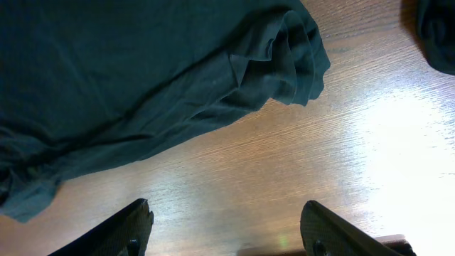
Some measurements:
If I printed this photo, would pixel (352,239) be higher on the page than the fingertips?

No.

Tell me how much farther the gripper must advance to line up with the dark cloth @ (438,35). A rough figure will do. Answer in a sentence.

Measured along the approach axis, the fingertips are short of the dark cloth @ (438,35) by 162 mm.

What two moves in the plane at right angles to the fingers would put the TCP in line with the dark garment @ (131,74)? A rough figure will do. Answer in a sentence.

The sideways and vertical offset from the gripper's axis to the dark garment @ (131,74) is 127 mm to the left and 8 mm up.

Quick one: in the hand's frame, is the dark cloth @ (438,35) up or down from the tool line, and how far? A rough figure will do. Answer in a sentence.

For the arm to point straight at the dark cloth @ (438,35), its up/down shift in the gripper's frame is 60 mm up.

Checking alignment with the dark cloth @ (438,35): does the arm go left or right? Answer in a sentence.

From the hand's current position, the dark cloth @ (438,35) is to the right.

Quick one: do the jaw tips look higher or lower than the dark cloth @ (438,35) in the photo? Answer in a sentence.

In the photo, the jaw tips appear lower than the dark cloth @ (438,35).

